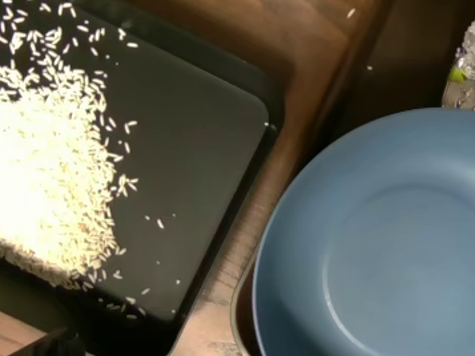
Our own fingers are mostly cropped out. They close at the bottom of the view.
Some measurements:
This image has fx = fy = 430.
Prompt: Which way should the end effector shift to line up with the dark blue plate located at (441, 237), left or right?
Response: Right

Prompt: is the gripper right of the black tray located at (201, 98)
Return a boolean.
Response: True

Prompt: From the wrist camera's point of view, how high or low is the black tray relative to the gripper's aim, in cm? Roughly is fine.
Response: 1 cm up

Prompt: How far must I push the gripper forward so the fingertips line up with the dark blue plate located at (441, 237), in cm? Roughly is fine.
Response: 17 cm

